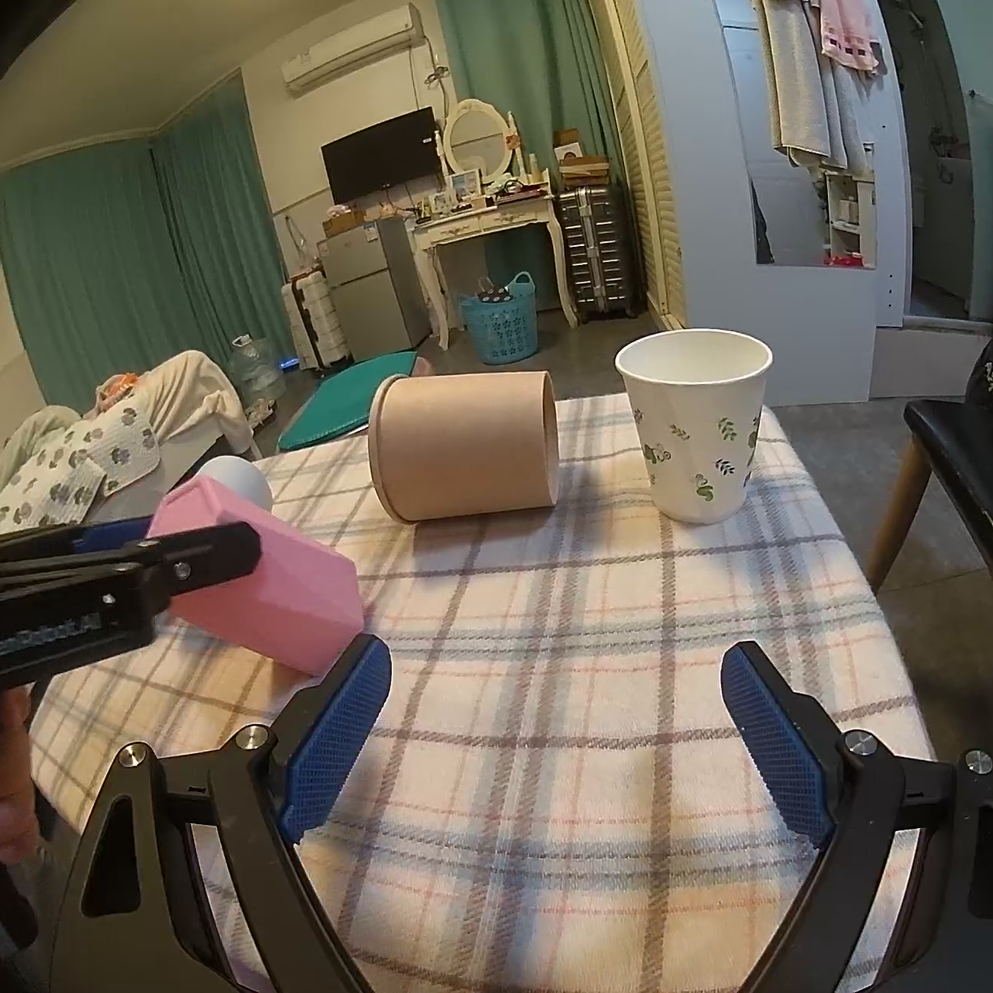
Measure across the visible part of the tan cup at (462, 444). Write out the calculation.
Real size ≈ 7.3 cm
Edges: (460, 375), (465, 515)
Size in the image = sqrt((465 - 460)^2 + (515 - 375)^2) = 140 px
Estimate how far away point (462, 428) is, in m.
0.221
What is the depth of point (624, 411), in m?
0.339
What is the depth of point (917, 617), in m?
0.682
